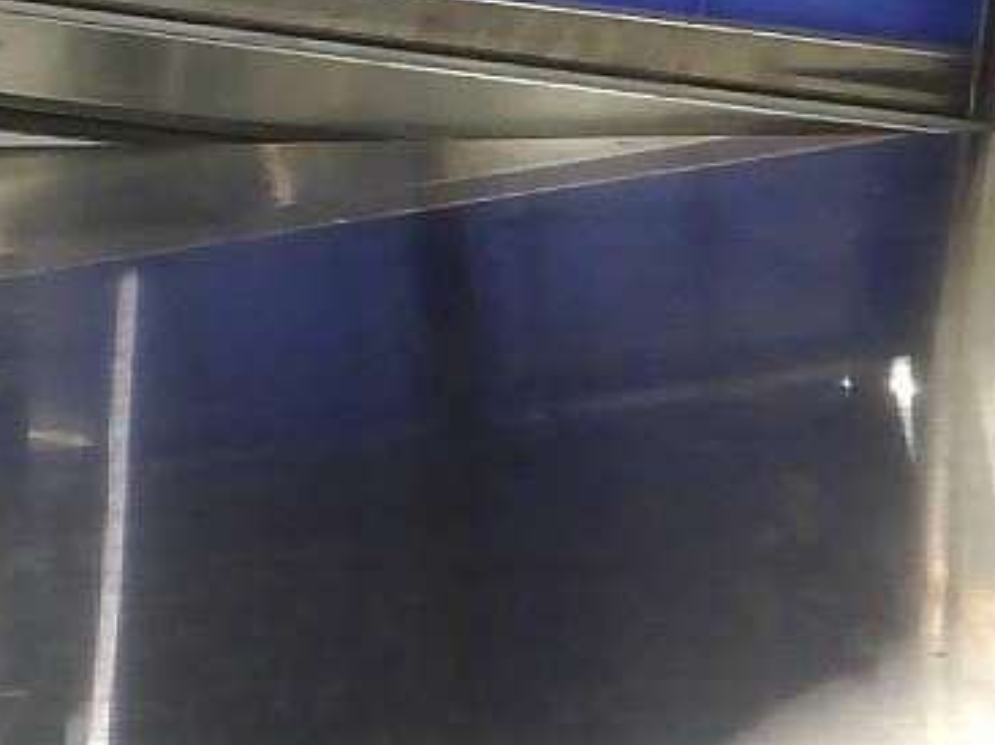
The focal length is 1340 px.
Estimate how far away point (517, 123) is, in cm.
66.3
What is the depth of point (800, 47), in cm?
69.7
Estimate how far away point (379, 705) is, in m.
0.280
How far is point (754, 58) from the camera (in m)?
0.690
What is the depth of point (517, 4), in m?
0.695
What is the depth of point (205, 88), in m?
0.650
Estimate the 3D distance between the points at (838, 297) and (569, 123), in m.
0.212
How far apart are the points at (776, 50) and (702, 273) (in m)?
0.132
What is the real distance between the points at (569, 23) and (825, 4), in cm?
14.2
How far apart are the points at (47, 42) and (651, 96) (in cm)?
30.4
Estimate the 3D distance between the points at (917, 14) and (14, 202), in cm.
48.3
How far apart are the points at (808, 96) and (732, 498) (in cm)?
39.7
